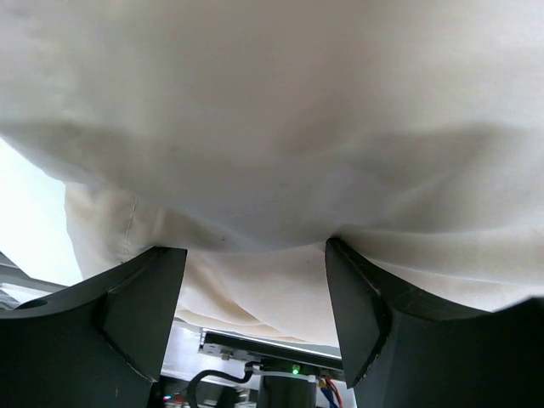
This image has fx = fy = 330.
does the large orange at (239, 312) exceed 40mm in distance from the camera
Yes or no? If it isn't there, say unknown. unknown
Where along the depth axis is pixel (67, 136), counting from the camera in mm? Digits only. 111
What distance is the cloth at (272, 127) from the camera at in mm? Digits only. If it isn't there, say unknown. 95
